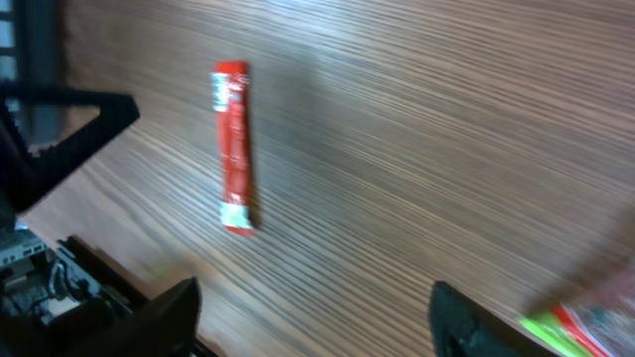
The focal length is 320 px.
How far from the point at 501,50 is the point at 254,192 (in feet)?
0.707

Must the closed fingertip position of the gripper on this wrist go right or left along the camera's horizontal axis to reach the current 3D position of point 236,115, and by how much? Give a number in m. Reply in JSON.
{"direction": "left", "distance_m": 0.068}

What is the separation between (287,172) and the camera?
0.897ft

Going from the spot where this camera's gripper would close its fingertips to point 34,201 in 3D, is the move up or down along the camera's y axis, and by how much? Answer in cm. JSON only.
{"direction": "up", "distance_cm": 2.3}

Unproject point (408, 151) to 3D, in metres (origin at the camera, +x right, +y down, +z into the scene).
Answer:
(0.065, -0.018, 0.224)

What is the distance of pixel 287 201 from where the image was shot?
0.280 meters

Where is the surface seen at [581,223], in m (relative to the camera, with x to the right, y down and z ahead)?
(0.156, 0.027, 0.186)

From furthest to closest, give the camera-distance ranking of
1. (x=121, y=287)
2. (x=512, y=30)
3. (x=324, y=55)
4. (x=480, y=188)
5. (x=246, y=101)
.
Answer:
(x=121, y=287) → (x=246, y=101) → (x=324, y=55) → (x=480, y=188) → (x=512, y=30)

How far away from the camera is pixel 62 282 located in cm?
45.4

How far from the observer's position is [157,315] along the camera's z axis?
0.071 meters

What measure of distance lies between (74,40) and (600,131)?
499 mm

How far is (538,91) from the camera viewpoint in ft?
0.601

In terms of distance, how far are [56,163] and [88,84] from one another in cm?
27.6

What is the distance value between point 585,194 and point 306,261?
0.202 meters

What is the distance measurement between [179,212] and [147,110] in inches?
4.47

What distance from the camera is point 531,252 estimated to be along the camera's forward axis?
201mm

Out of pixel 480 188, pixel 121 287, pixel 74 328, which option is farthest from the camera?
pixel 121 287

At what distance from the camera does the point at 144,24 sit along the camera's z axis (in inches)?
12.45

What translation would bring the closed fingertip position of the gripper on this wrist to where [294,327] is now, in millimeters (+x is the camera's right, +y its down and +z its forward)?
(-19, 109, 211)

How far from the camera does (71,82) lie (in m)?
0.391

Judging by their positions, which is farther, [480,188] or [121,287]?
[121,287]

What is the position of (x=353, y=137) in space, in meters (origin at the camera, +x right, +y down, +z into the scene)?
(0.029, -0.030, 0.240)

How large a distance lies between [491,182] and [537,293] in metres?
0.077

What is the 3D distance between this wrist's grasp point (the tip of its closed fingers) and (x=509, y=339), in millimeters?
51

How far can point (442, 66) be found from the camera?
0.203m

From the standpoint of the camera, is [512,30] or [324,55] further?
[324,55]

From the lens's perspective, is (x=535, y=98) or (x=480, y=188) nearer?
(x=535, y=98)
